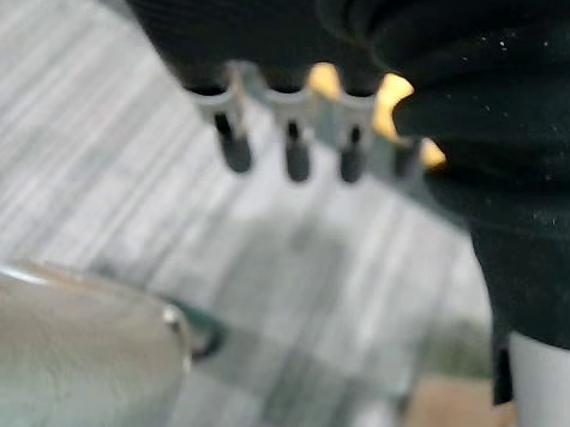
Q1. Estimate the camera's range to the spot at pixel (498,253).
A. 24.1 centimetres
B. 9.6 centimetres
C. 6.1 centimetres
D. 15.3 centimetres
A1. C

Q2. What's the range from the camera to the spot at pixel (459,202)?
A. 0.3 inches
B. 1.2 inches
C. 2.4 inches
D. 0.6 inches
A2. C

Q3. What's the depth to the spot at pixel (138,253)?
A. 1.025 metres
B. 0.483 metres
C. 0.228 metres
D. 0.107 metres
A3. B

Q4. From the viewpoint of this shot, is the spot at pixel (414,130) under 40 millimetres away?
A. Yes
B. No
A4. B

